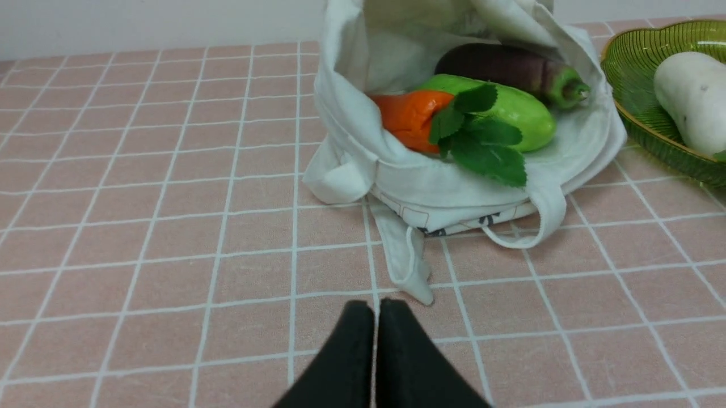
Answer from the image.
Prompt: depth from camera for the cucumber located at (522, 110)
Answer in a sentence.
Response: I'd estimate 34.2 cm.

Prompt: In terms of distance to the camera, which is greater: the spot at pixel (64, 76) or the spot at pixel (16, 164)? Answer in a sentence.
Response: My answer is the spot at pixel (64, 76).

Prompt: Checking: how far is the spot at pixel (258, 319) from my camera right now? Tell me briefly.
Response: Looks like 28.6 cm.

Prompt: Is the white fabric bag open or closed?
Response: It is open.

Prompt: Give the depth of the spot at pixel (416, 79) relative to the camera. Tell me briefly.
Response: Around 40.6 cm.

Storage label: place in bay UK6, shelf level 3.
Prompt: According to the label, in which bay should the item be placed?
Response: Bay UK6

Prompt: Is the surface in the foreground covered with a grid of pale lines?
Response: Yes, it is.

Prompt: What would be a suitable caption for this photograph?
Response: Vegetables in a white bag on a tiled surface

